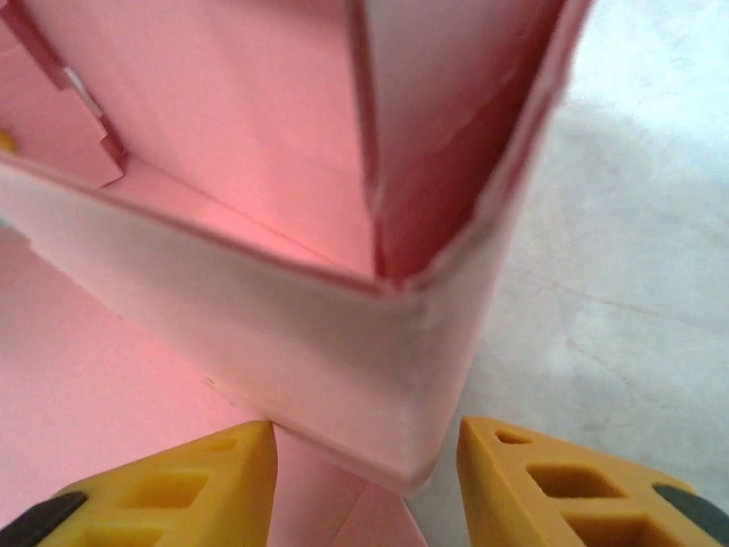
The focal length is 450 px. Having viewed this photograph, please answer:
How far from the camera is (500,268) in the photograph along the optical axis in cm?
13.6

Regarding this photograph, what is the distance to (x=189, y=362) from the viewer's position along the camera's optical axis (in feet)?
0.437

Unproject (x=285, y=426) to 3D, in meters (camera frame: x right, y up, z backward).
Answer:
(-0.020, -0.041, -0.122)

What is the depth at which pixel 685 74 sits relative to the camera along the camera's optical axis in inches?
6.31

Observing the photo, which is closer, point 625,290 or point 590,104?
point 625,290

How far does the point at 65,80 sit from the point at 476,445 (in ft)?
0.458

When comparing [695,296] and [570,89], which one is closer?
[695,296]

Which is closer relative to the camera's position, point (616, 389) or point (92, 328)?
point (616, 389)

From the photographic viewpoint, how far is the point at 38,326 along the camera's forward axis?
0.147m

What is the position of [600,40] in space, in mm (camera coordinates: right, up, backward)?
(94, 92, -173)

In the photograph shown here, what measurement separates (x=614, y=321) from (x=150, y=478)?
0.391 ft

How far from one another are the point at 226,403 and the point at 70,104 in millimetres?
96

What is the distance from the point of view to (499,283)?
5.26 inches

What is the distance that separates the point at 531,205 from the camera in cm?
14.4

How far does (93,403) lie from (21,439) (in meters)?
0.023

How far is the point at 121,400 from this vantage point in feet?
0.434

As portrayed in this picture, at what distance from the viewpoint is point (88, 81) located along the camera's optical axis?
0.124m
